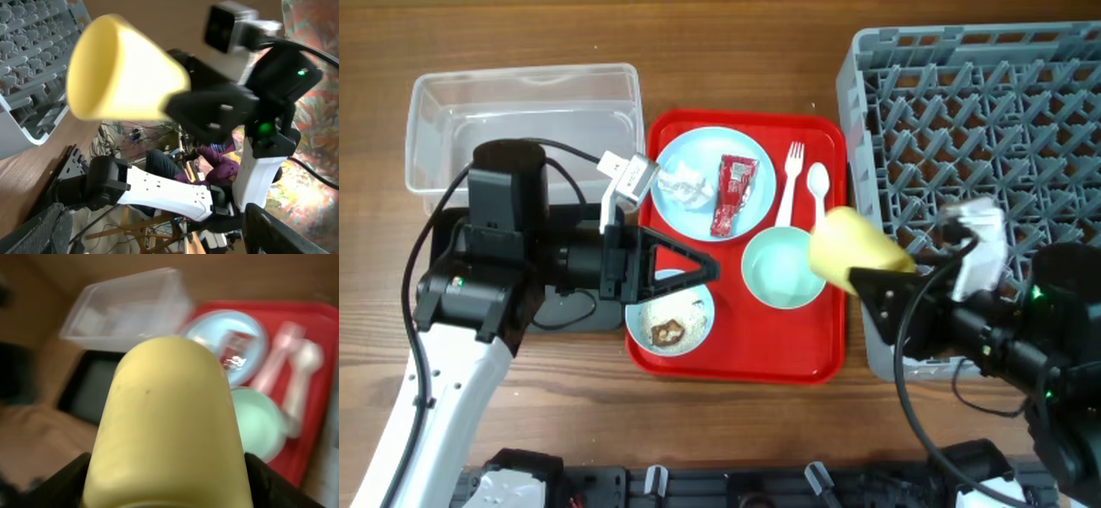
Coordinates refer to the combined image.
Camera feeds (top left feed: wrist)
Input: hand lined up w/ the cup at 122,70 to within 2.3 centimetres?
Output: no
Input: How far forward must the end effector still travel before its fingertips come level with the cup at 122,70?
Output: about 9.0 centimetres
